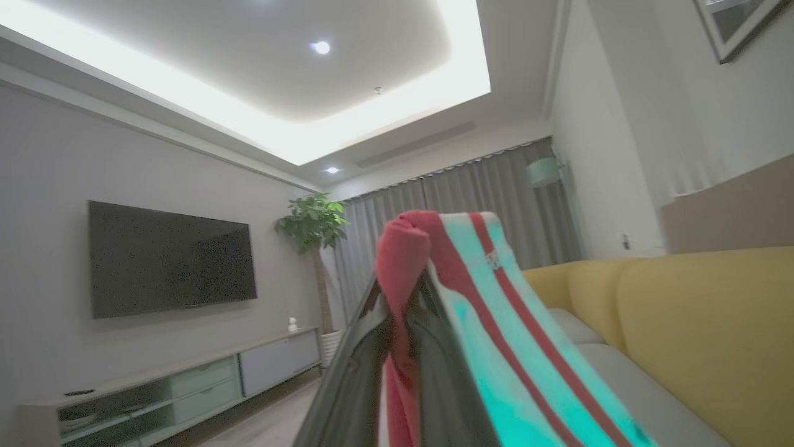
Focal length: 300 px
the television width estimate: 0.72 m
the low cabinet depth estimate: 1.81 m
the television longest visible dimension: 1.16 m
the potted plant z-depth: 3.43 m
